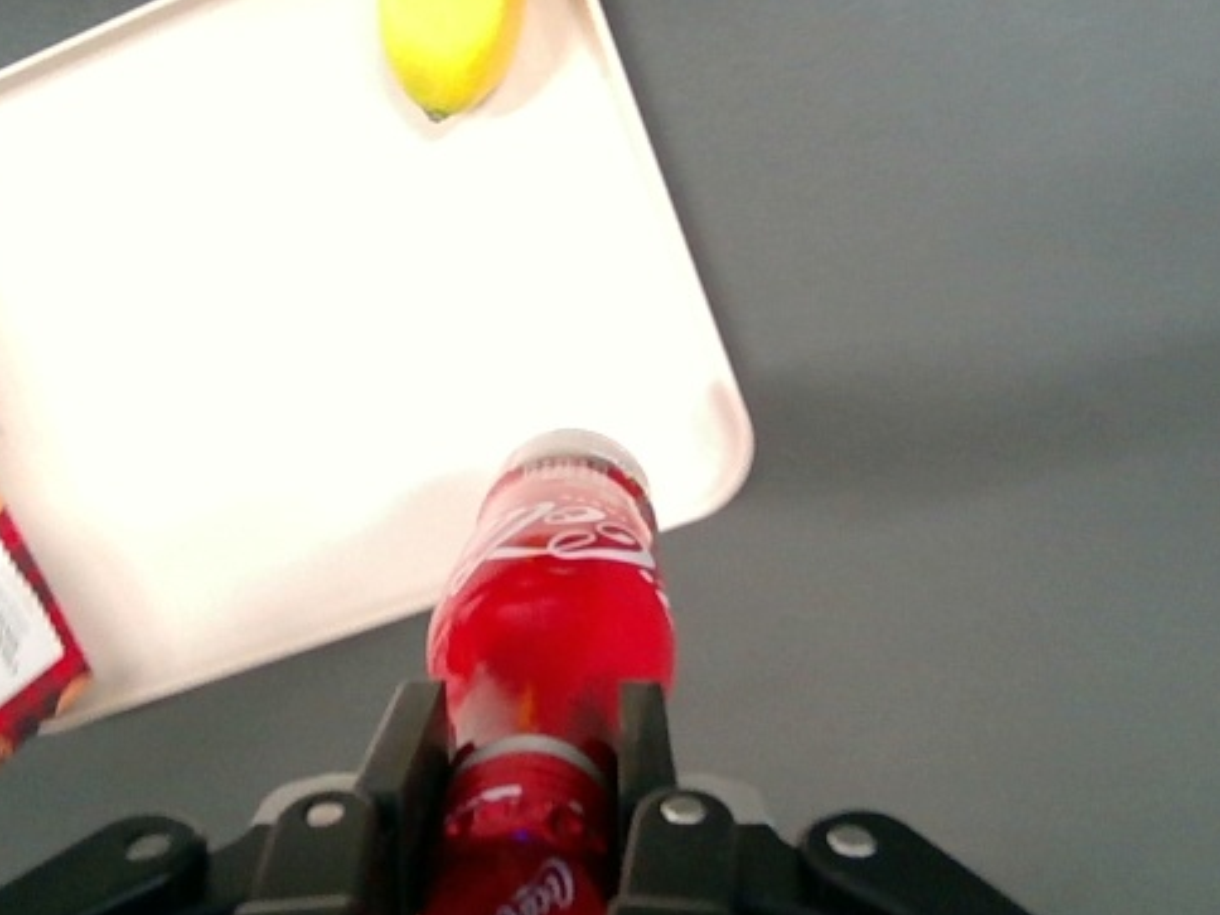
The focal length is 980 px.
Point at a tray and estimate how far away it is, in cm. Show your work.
Pixel: (245, 313)
Endpoints: (147, 6), (369, 623)
Size in the image = sqrt((369 - 147)**2 + (623 - 6)**2) = 656 px
Physical size ~ 26.4 cm
Distance = focal length * physical size / size in the image = 980 * 26.4 / 656 = 39.4 cm
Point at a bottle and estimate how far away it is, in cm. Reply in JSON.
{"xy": [553, 613], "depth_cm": 17.6}
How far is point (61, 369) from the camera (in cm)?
40.2
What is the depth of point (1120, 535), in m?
0.403
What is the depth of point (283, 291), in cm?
39.0
